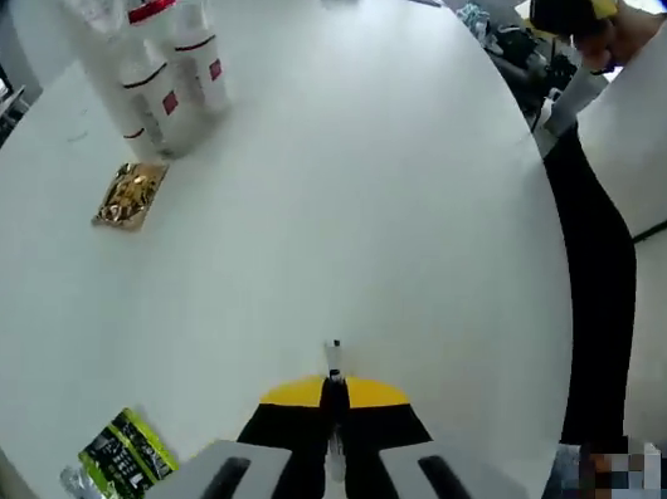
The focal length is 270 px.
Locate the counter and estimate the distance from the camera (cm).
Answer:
(395, 187), 19.1 cm

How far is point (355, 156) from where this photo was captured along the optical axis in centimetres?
20.0

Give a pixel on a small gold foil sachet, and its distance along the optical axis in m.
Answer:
[126,197], 0.166 m

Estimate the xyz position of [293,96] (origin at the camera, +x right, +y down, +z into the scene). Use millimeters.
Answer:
(-38, -150, 227)

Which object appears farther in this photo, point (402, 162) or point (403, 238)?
point (402, 162)

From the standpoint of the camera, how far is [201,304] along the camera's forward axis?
0.474 ft

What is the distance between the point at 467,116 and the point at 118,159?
0.369m

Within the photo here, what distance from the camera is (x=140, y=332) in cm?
13.1

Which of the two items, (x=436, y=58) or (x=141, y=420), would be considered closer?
(x=141, y=420)

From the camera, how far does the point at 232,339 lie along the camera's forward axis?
139 mm

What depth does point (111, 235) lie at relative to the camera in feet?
0.505

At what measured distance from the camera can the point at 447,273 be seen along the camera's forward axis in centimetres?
16.8

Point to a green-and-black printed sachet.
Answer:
(123, 456)

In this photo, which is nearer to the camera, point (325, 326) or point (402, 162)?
point (325, 326)

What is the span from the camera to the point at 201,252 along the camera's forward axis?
15.8cm

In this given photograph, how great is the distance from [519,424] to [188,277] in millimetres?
254

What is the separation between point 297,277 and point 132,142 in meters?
0.180

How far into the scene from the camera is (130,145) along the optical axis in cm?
16.4

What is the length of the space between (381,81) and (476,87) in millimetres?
158

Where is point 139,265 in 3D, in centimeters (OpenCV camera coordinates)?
(-13.5, 1.0, 14.8)
